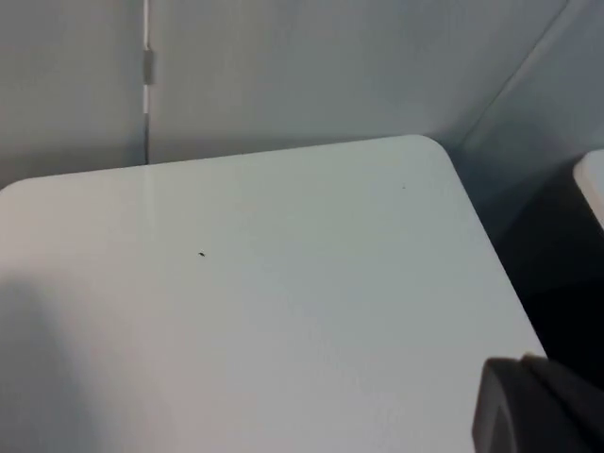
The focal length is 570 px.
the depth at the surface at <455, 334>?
58.3 cm
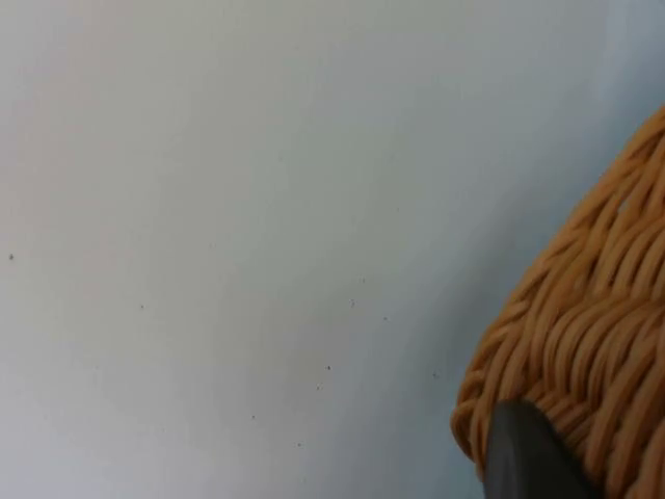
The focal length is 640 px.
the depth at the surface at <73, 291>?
16.5 cm
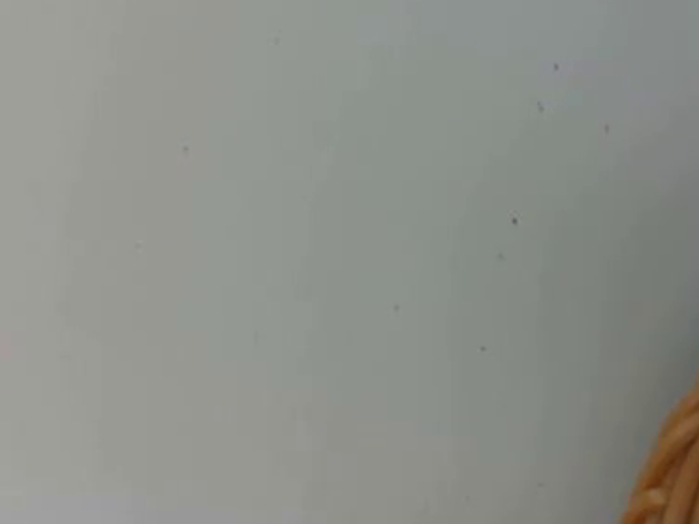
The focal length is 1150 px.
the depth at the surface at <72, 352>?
19.9 cm
